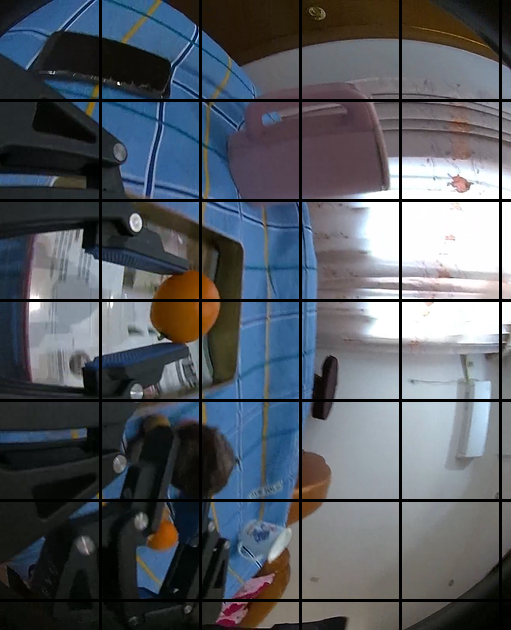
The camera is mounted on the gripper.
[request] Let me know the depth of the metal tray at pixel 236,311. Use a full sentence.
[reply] The image puts the metal tray at pixel 236,311 at a depth of 25.3 centimeters.
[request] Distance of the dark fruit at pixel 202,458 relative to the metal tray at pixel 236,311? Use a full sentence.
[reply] In the real scene, the metal tray at pixel 236,311 and the dark fruit at pixel 202,458 are separated by 17.4 centimeters, point to point.
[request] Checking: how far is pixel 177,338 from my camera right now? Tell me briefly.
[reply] The image puts pixel 177,338 at a depth of 11.7 centimeters.
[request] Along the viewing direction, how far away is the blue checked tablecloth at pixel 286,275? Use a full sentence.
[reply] Measured from the camera, the blue checked tablecloth at pixel 286,275 is 40.4 centimeters away.
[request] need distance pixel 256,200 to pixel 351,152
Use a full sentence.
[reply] The real-world distance between pixel 256,200 and pixel 351,152 is approximately 16.1 centimeters.
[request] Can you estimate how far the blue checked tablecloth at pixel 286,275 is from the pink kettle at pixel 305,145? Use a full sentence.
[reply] From the pink kettle at pixel 305,145 to the blue checked tablecloth at pixel 286,275 it is 21.8 centimeters.
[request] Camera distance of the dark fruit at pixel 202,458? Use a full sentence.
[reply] The camera's distance to the dark fruit at pixel 202,458 comes out to 9.2 centimeters.
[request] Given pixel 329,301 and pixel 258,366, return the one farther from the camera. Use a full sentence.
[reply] Of the two, pixel 329,301 and pixel 258,366, the farther is pixel 329,301.
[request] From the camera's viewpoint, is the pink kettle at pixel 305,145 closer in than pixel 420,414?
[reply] Yes
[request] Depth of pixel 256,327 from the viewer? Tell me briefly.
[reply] The z-distance from the camera to pixel 256,327 is 37.3 centimeters.
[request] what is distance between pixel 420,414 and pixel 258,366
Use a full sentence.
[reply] The segment joining pixel 420,414 and pixel 258,366 has a length of 250.3 centimeters.
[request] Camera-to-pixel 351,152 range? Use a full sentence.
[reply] The estimated depth of pixel 351,152 from the camera is 22.4 centimeters.
